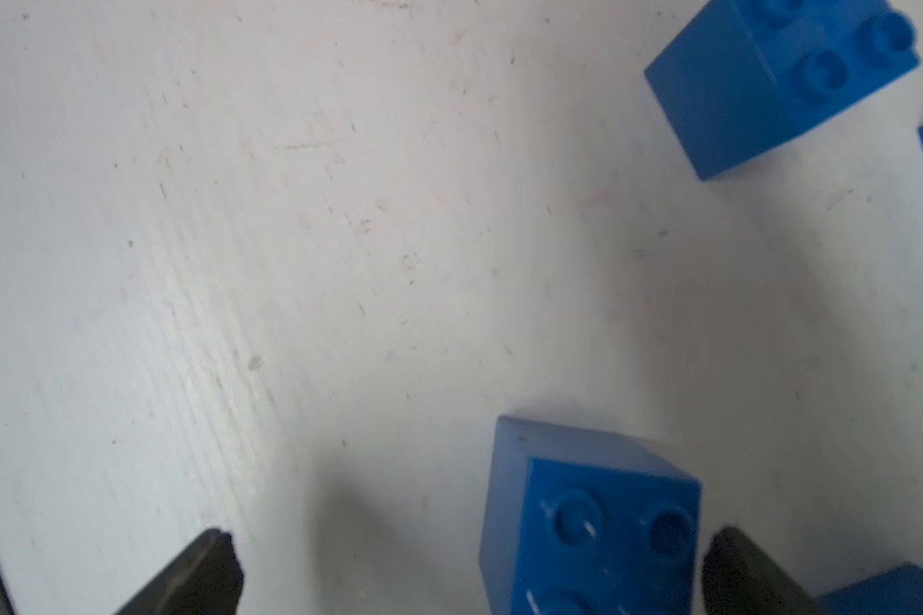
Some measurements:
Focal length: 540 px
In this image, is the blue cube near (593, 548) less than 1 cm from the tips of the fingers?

no

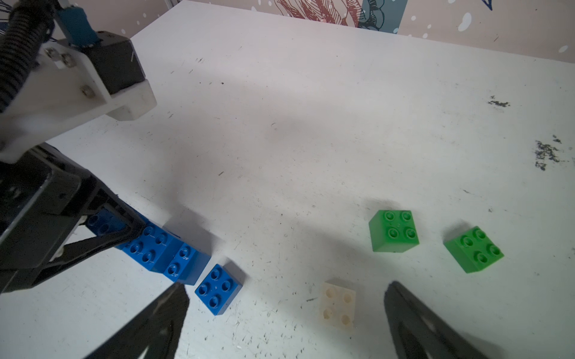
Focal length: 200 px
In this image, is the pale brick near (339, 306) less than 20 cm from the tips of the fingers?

yes

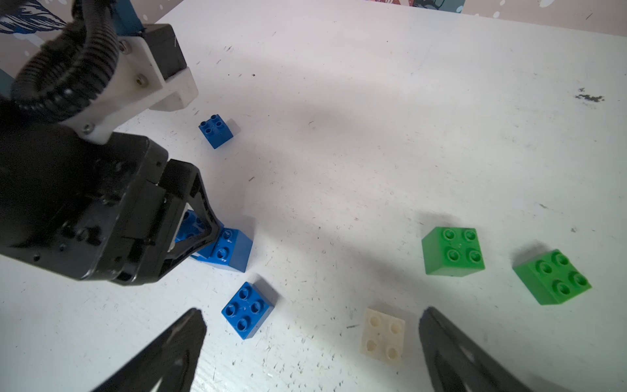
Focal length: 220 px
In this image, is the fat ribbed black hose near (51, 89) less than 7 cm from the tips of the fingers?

no

